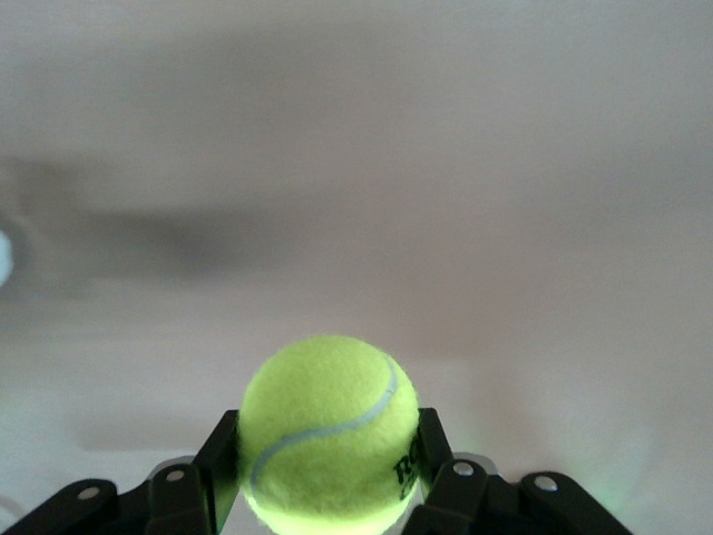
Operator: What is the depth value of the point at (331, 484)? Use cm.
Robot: 11.9 cm
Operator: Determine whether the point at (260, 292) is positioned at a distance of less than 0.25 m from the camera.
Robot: no
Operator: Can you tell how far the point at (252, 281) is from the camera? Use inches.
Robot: 16.4 in
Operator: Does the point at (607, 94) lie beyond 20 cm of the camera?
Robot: yes
